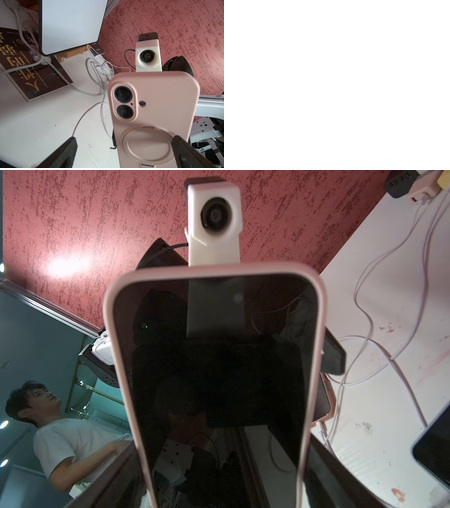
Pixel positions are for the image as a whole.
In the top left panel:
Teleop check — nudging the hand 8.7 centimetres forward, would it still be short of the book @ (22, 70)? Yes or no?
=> Yes.
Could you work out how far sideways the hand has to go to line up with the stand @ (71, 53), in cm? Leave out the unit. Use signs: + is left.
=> 20
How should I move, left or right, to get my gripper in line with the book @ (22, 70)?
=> left
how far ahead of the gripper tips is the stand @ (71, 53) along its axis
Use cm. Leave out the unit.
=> 33
